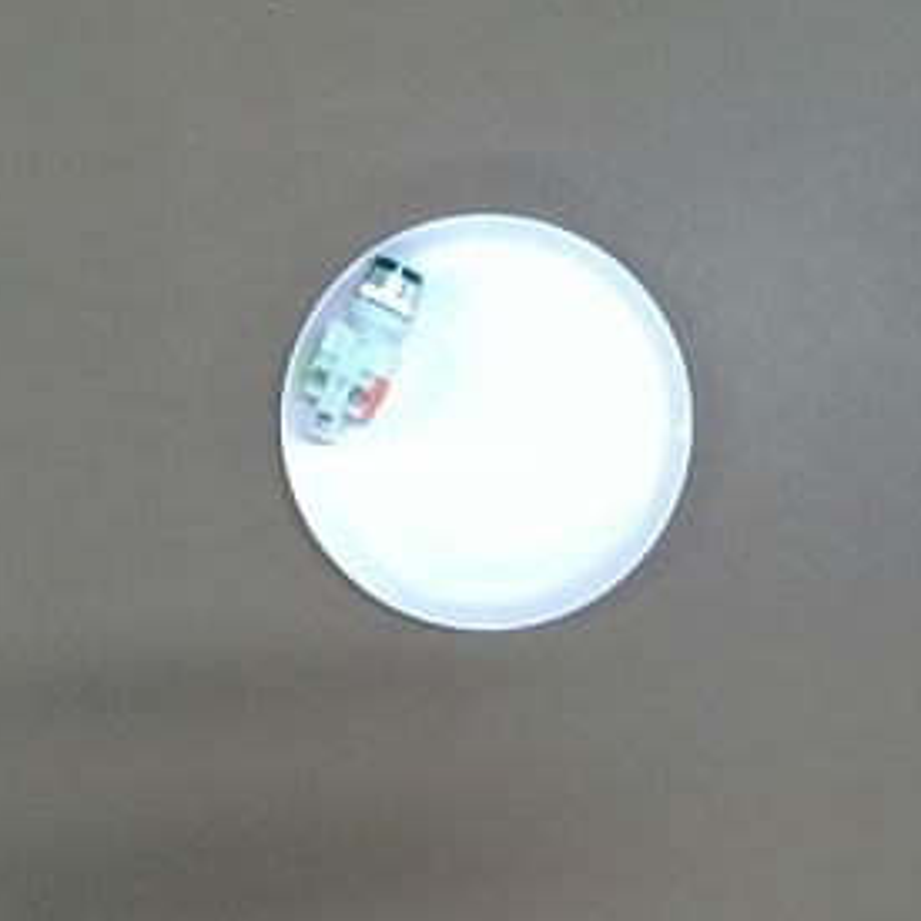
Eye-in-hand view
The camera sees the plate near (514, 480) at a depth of 59.7 cm.
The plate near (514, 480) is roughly 18.4 cm across.
